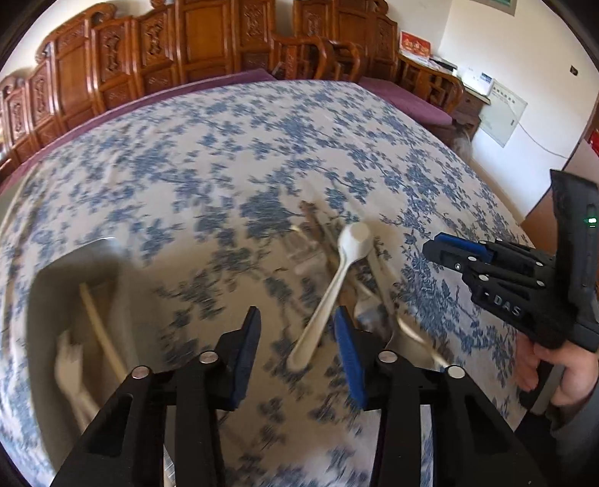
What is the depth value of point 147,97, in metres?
0.747
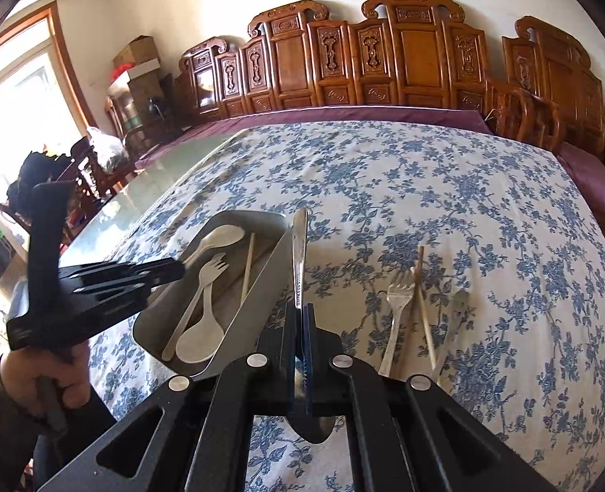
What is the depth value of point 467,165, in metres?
0.385
